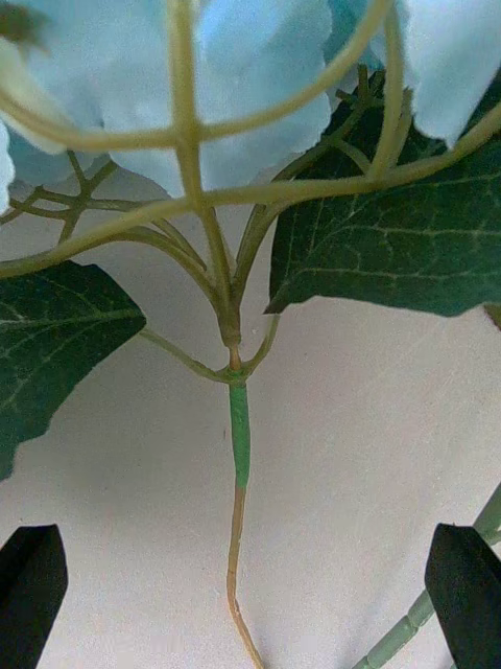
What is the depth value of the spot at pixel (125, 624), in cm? 13.5 cm.
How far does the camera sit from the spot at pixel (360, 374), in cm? 12.1 cm.
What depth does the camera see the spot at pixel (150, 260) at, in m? 0.099 m.
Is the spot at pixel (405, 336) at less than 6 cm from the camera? Nope.
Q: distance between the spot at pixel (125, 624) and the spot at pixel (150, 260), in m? 0.121 m.
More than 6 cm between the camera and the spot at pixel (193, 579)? Yep.
